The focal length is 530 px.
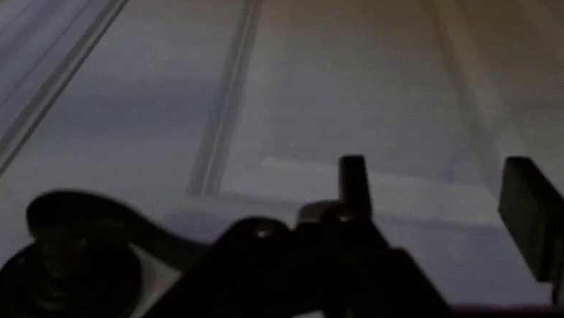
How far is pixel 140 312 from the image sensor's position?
0.846 feet

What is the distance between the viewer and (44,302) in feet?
0.804

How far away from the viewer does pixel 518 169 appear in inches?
5.96

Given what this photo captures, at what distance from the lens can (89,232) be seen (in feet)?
0.739

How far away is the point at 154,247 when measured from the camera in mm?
234

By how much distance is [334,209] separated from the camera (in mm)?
127
